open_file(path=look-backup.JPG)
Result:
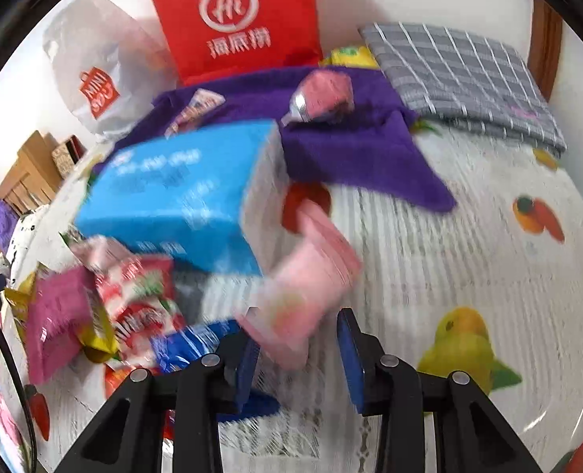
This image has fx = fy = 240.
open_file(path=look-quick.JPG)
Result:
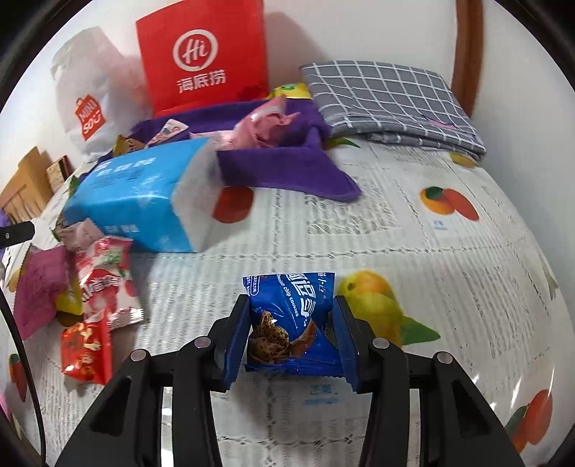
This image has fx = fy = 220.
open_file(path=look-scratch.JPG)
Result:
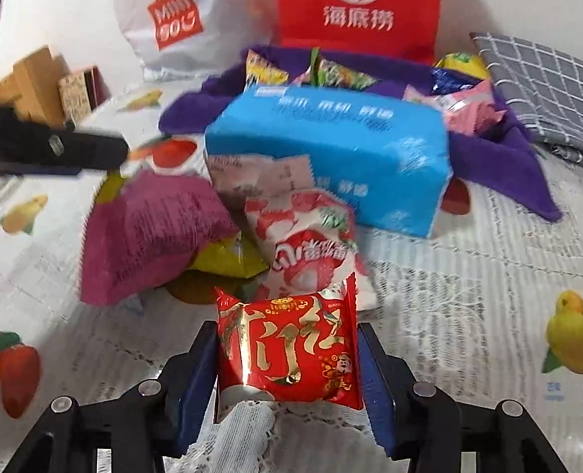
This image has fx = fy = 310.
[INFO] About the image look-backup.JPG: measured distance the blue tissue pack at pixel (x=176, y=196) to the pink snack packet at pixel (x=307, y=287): 80 mm.
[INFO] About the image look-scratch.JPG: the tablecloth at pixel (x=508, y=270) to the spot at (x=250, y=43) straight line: 441 mm.
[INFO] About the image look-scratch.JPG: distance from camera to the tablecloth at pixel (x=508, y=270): 169 mm.
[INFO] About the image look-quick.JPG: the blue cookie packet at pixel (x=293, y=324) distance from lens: 102 mm.
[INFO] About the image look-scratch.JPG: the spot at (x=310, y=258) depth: 159 mm.
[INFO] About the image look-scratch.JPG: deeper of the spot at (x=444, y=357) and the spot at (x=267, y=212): The spot at (x=267, y=212).
